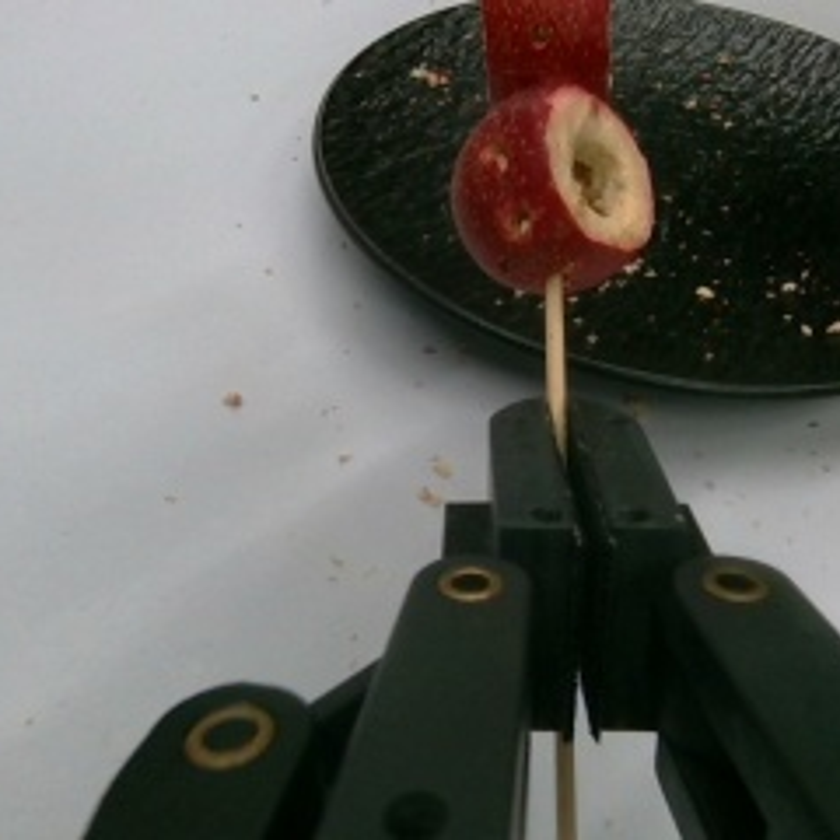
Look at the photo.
Compared to the red cored fruit @ column 547, row 190, does the black plate @ column 827, row 278 lie to the left or the right in this wrist-camera image?
A. left
B. right
Answer: B
To get to the red cored fruit @ column 547, row 190, which way along the depth axis does the black plate @ column 827, row 278 move, closer to the camera or farther from it?
A. farther
B. closer
Answer: B
is a 1.1 cm opening between the fingers wide enough for the red cored fruit @ column 547, row 190?
A. Yes
B. No
Answer: B
